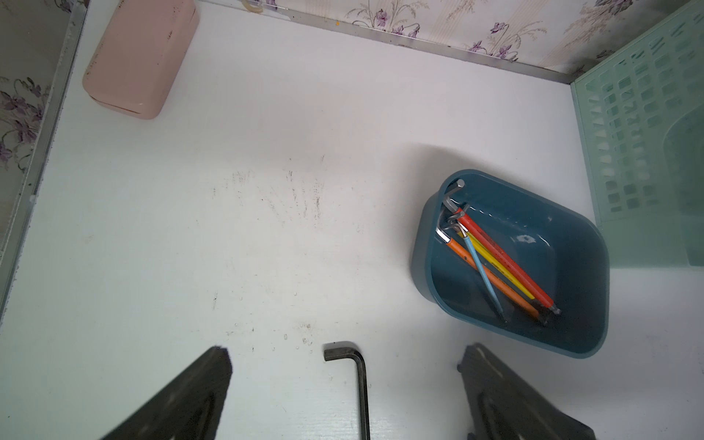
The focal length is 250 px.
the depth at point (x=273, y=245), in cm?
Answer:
About 30.1 cm.
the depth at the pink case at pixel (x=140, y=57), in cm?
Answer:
About 28.3 cm.
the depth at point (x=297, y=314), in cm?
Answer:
About 29.1 cm.
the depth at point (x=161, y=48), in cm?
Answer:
About 28.9 cm.
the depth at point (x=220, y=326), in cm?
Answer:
About 27.3 cm.
